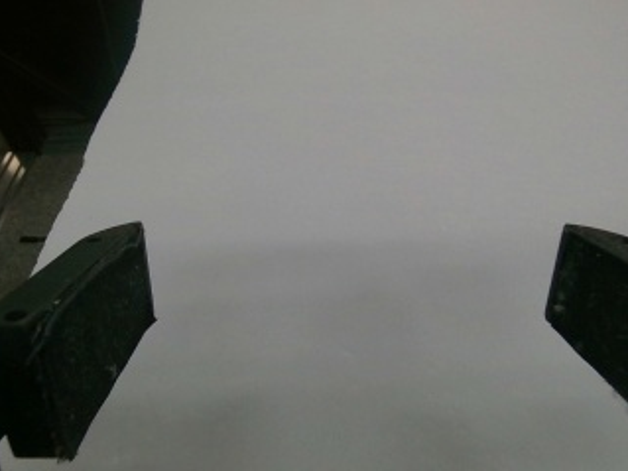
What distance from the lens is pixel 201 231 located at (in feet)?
0.544

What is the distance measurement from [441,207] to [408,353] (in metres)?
0.070

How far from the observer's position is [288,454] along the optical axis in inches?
4.78

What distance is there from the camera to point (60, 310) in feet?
0.211

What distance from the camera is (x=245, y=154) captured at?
19.7 centimetres

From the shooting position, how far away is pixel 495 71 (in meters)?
0.263

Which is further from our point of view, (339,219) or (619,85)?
(619,85)

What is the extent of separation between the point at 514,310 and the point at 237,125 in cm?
14.9

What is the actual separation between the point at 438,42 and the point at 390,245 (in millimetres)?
185

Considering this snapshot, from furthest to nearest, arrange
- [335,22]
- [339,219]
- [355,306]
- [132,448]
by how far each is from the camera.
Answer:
[335,22]
[339,219]
[355,306]
[132,448]

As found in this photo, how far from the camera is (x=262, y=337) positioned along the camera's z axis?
0.466 feet

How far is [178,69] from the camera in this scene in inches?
9.63

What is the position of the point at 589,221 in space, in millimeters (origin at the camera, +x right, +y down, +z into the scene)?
(118, -6, 184)

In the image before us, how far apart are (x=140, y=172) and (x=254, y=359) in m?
0.100

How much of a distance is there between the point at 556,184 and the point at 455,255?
7.0cm

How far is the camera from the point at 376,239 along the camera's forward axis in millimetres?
170

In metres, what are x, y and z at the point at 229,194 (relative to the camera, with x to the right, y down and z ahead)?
(-0.036, -0.017, 0.180)

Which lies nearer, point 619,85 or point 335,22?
point 619,85

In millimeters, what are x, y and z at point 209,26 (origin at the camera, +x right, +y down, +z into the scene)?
(-70, -140, 284)

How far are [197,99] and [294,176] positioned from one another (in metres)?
0.078

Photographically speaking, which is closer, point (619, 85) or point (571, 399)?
point (571, 399)

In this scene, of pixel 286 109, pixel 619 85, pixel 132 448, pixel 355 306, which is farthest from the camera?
pixel 619 85

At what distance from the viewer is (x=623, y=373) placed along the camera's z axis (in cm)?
8.0
